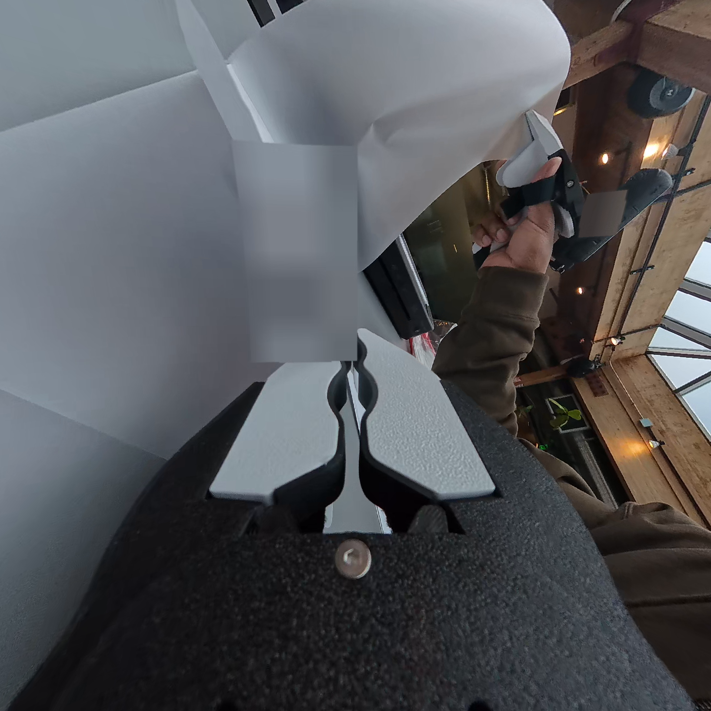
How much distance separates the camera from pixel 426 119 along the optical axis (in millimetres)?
245

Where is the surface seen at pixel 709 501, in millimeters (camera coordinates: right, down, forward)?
(4741, 1955, 3992)

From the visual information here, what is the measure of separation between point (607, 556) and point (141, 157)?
45.4 centimetres

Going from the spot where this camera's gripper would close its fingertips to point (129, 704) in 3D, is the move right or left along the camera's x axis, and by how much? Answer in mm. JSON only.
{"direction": "left", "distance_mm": 27}

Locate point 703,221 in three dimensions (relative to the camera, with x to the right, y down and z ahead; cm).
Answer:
(371.4, -142.9, 318.4)

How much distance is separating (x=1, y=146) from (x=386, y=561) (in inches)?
6.27

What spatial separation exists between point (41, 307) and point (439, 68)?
0.286 metres

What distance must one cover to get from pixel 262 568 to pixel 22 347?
0.095 metres

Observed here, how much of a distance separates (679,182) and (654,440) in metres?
3.723

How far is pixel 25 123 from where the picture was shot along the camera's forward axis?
0.101 meters

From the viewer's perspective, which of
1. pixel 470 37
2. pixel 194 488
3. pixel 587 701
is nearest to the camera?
pixel 587 701

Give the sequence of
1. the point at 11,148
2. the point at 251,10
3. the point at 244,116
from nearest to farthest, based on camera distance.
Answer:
the point at 11,148 → the point at 244,116 → the point at 251,10

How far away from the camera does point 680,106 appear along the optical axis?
6.865ft

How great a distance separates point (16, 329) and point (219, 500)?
8.1 cm

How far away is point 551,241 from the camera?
34.1 cm

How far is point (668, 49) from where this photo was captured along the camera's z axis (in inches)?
71.35

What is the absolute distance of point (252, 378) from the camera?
16.8 centimetres

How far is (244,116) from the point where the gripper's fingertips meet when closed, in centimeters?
16.8

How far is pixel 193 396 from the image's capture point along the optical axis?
13.1 centimetres

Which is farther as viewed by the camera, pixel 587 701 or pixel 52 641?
pixel 52 641

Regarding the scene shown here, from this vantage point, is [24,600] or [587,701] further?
[24,600]

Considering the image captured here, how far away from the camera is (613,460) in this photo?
465.7 centimetres

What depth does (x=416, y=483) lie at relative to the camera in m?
0.065

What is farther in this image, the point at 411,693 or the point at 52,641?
the point at 52,641

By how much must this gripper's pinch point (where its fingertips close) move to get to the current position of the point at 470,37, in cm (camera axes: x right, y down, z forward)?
(8.5, -22.3, 7.3)

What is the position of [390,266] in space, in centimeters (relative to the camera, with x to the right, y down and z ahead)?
(5.4, -13.9, 46.3)

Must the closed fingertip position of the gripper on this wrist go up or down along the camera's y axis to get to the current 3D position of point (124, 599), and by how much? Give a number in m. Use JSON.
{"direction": "down", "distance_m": 0.049}
